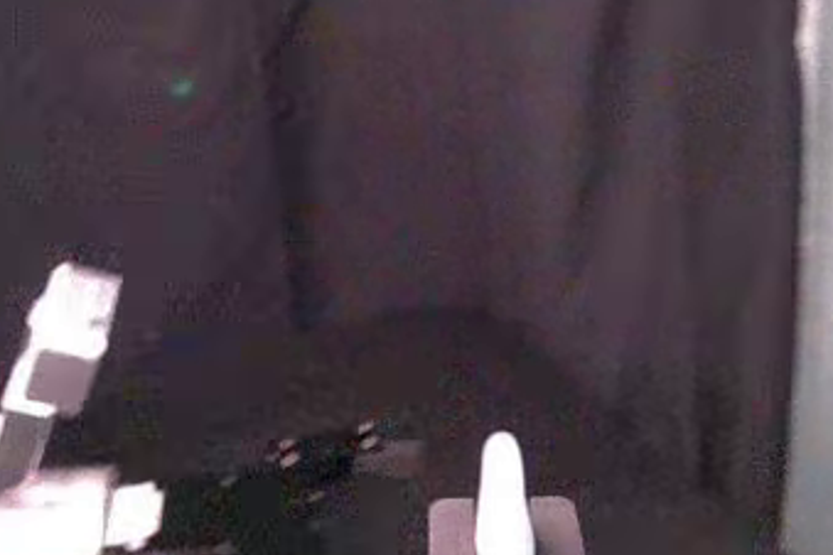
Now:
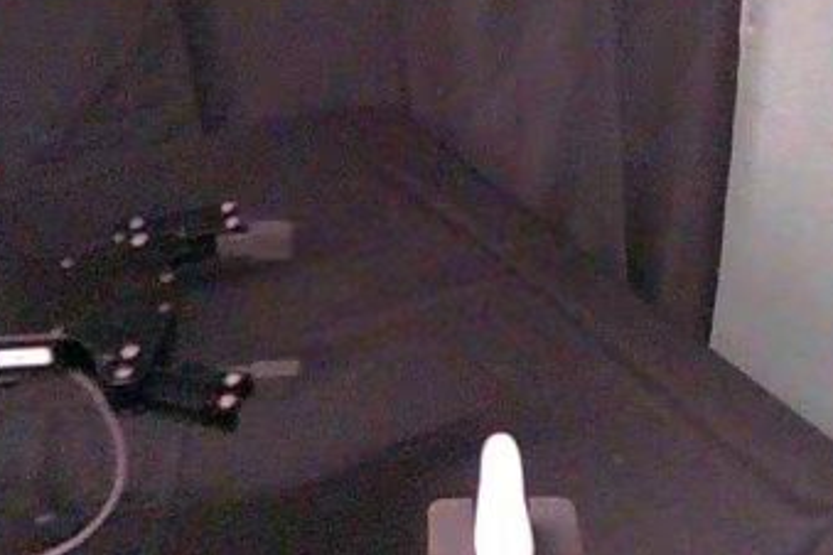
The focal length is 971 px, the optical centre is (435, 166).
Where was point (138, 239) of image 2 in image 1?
[288, 460]
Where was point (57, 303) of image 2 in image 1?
[222, 520]
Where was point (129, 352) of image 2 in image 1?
out of view
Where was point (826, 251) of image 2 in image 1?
out of view
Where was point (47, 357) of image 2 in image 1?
out of view
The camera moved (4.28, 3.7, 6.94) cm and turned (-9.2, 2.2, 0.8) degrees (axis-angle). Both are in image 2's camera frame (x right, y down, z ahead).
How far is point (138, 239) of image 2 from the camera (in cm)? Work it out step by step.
In image 1: (288, 460)
Lens distortion: small
Without the rotation = (288, 460) rotated by (9.2, -2.2, -0.8) degrees = (258, 300)
Parallax in x = 258 - 138 = 120 px
Pixels from centre = 258 - 435 = -177 px
Depth = (focal length · move right - pixels from centre · move ahead) / parallax = (971 · 4.28 - (-177) · 6.94) / 120 = (4155.88 - (-1228.38)) / 120 = 5384.26 / 120 = 44.9 cm
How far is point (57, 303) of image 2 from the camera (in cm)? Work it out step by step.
In image 1: (222, 520)
Lens distortion: small
Without the rotation = (222, 520) rotated by (9.2, -2.2, -0.8) degrees = (197, 357)
Parallax in x = 197 - 57 = 140 px
Pixels from centre = 197 - 435 = -238 px
Depth = (focal length · move right - pixels from centre · move ahead) / parallax = (971 · 4.28 - (-238) · 6.94) / 140 = (4155.88 - (-1651.72)) / 140 = 5807.6 / 140 = 41.5 cm
